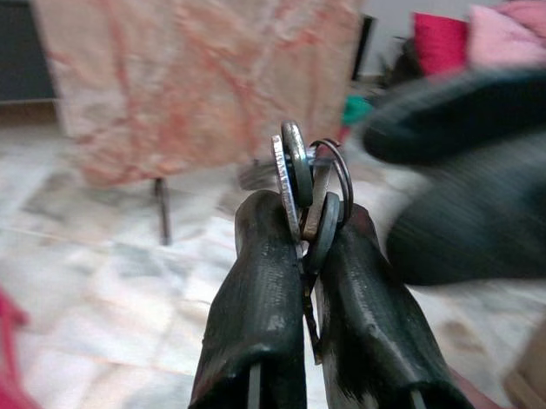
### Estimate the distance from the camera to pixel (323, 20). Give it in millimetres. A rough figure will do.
1002

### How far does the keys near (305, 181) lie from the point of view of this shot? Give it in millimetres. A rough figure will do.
78

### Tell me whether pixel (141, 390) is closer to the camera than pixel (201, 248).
Yes.

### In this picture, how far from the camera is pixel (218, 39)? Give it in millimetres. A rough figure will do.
897

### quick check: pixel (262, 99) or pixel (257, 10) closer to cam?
pixel (257, 10)

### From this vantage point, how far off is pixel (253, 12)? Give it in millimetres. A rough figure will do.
900

